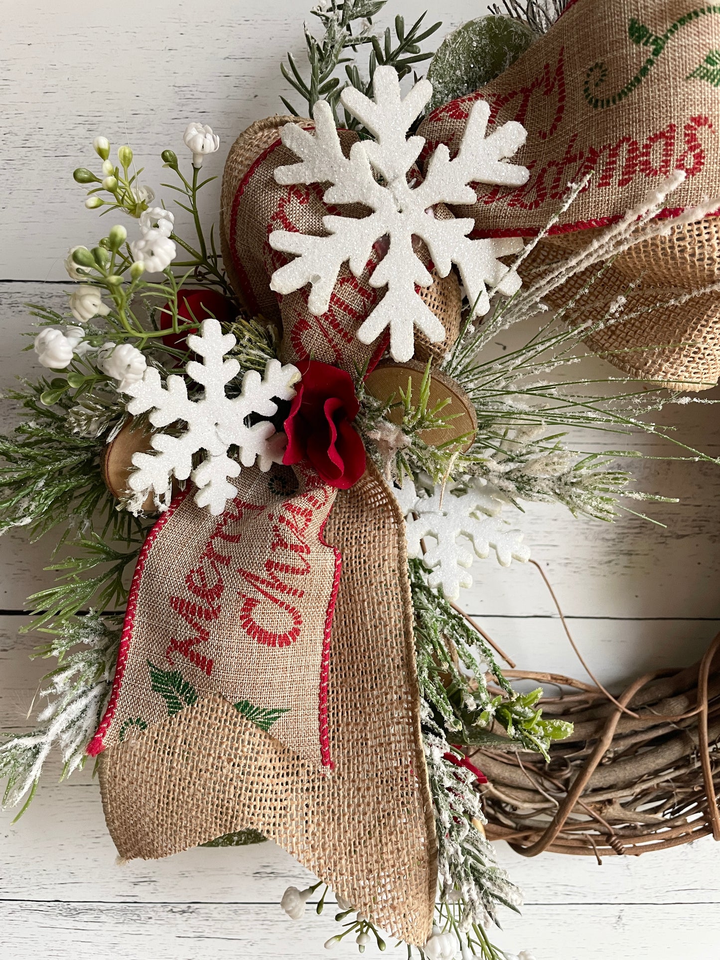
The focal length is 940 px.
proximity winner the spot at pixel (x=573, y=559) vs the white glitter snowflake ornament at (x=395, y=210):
white glitter snowflake ornament at (x=395, y=210)
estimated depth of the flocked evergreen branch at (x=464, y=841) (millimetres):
371
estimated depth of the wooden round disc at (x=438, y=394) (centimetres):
33.3
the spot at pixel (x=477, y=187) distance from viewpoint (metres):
0.348
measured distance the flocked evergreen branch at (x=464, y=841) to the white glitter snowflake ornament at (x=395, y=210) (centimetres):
24.2
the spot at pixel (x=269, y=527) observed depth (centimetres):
34.1
